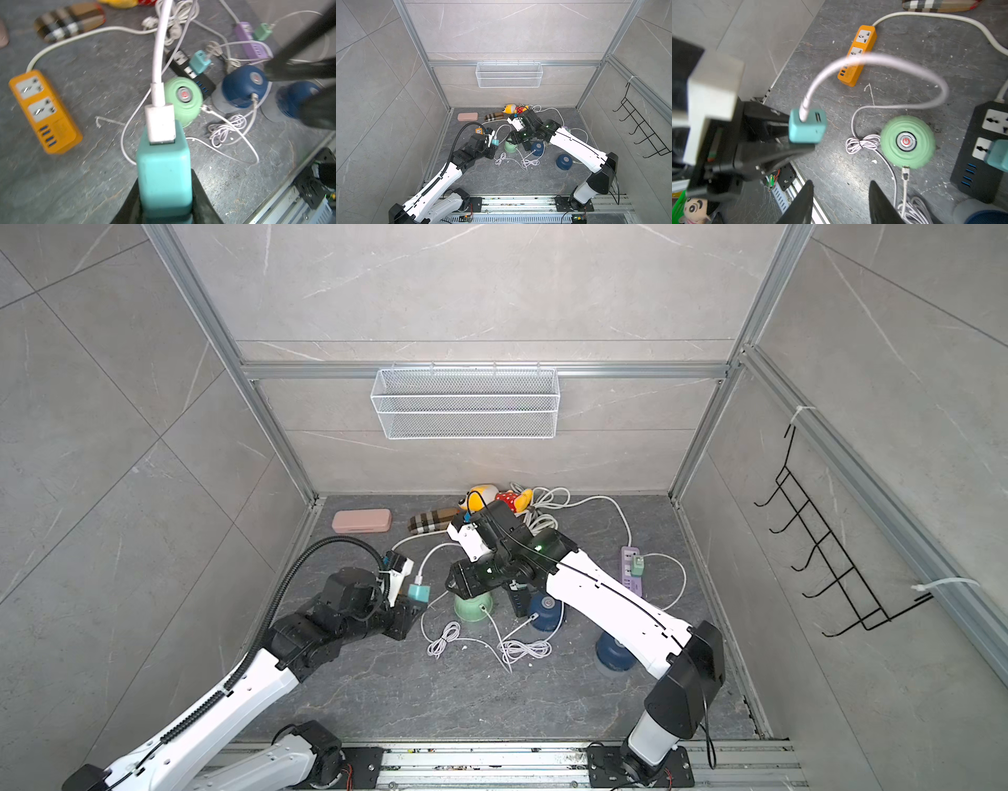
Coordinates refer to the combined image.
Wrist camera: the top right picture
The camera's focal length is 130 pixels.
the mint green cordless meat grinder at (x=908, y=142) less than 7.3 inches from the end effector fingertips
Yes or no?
yes
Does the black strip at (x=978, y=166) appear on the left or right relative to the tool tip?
right
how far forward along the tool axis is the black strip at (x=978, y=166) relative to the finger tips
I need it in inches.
3.8
